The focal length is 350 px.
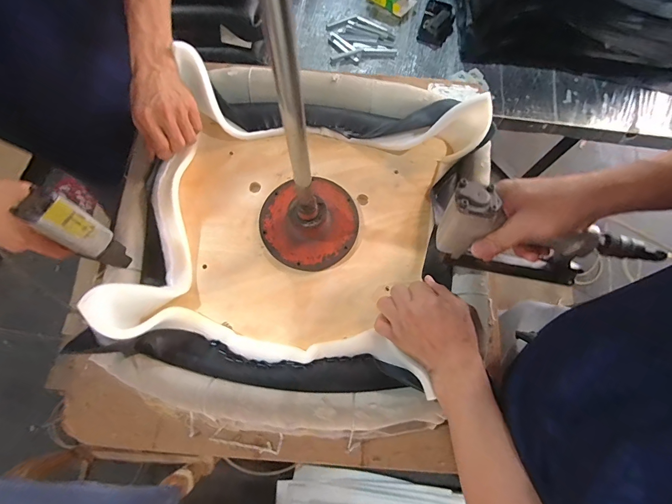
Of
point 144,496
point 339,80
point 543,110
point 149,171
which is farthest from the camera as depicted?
point 543,110

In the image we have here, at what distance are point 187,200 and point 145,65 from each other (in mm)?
191

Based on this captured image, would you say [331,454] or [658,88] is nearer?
[331,454]

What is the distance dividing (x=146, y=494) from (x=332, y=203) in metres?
0.833

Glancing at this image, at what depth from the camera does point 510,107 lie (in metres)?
1.023

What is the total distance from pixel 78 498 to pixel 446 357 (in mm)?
877

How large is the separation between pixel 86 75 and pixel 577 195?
0.663m

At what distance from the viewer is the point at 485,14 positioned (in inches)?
36.89

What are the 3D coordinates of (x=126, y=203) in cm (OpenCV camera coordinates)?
(-30.6, -7.0, 51.7)

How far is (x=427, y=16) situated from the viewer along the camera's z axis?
1105 mm

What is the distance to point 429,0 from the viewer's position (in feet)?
3.638

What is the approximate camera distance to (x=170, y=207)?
525mm

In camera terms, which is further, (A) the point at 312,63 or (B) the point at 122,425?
(A) the point at 312,63

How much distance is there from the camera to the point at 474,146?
543mm

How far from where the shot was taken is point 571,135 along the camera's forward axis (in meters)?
1.029

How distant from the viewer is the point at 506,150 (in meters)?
1.763

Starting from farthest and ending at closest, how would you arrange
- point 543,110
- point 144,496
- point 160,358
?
point 543,110 > point 144,496 > point 160,358

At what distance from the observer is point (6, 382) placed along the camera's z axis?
143.3 centimetres

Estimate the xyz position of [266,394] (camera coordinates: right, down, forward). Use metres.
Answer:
(-0.089, 0.183, 0.455)

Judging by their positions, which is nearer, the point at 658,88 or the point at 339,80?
the point at 339,80

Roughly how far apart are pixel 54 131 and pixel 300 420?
602mm

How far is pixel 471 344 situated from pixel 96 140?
0.694 metres

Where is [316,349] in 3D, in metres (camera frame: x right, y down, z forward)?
(-0.027, 0.130, 0.473)
